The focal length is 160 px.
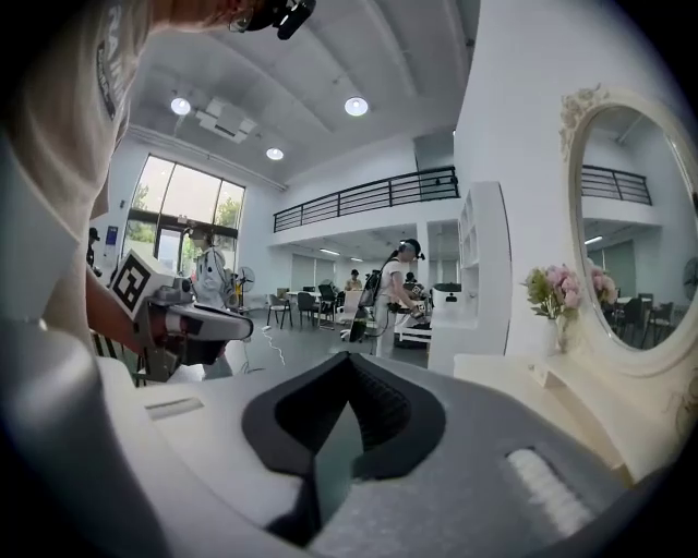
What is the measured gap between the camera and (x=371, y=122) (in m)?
3.441

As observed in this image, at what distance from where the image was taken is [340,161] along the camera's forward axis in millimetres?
4460

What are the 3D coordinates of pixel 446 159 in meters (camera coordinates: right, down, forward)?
(2.548, -2.961, 3.446)

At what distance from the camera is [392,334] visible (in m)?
1.648

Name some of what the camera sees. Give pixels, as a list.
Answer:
- tabletop [525,381]

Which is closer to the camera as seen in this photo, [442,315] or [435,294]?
[442,315]

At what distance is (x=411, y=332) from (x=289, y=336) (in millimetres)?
2362

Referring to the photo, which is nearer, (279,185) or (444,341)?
(444,341)

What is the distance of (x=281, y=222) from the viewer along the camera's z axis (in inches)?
214.74

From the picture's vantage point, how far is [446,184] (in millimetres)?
3070

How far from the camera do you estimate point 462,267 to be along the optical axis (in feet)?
5.554

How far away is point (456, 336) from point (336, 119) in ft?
17.348

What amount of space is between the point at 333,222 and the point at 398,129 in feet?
10.260

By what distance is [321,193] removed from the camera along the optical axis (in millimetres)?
4717

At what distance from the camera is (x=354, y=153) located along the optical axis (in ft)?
13.895

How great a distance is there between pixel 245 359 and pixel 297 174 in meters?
5.776

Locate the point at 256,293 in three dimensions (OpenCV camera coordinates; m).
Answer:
(-3.070, 0.701, 5.050)

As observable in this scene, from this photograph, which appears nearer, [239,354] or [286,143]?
[239,354]
